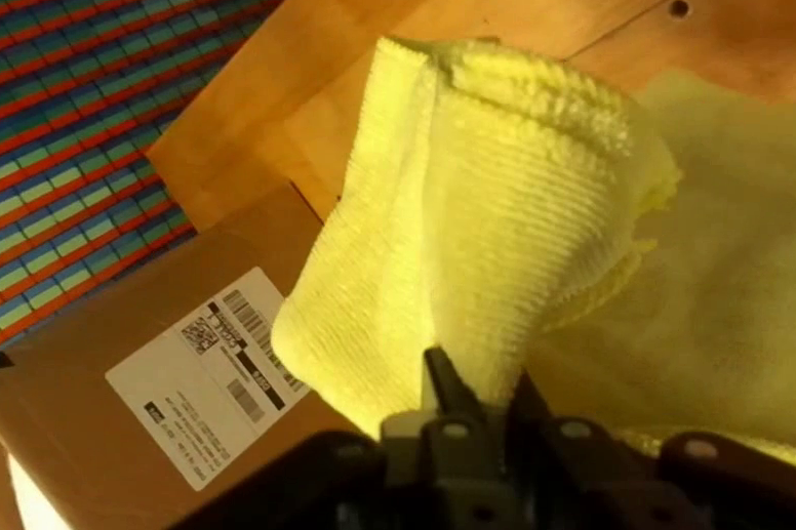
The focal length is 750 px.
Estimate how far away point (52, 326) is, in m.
0.494
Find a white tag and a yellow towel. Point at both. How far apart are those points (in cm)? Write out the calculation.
White tag: at (207, 388), depth ≈ 53.6 cm
Yellow towel: at (509, 167), depth ≈ 15.0 cm
Difference in the image plane ≈ 15.5 cm
Depth difference = 53.6 - 15.0 = 38.6 cm
Distance = √(difference in the image plane² + depth difference²) = √(15.5² + 38.6²) = 41.6 cm
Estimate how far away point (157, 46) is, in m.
1.080
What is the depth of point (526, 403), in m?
0.142
